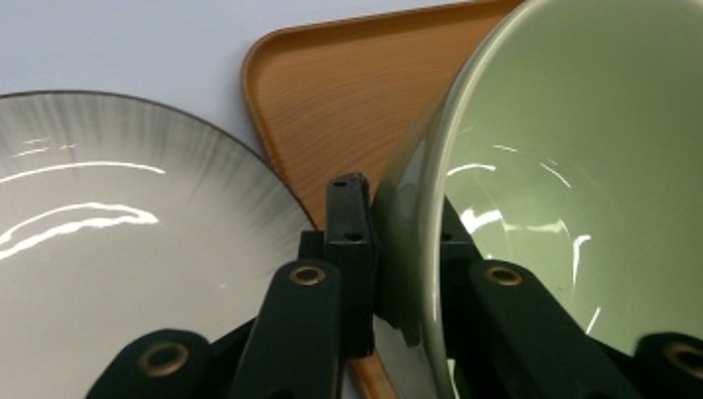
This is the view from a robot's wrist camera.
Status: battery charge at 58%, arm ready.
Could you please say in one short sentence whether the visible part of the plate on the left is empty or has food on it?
The visible part of the plate is empty.

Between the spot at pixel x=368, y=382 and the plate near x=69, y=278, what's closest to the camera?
the plate near x=69, y=278

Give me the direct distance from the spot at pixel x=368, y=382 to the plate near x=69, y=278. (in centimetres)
13 centimeters

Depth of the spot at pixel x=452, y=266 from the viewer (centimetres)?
7 centimeters

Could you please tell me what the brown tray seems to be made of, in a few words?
Wood, or a wood-like material

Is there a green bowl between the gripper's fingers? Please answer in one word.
Yes

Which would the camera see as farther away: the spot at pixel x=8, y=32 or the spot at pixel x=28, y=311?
the spot at pixel x=8, y=32

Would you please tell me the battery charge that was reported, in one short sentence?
The battery charge is at 58%.

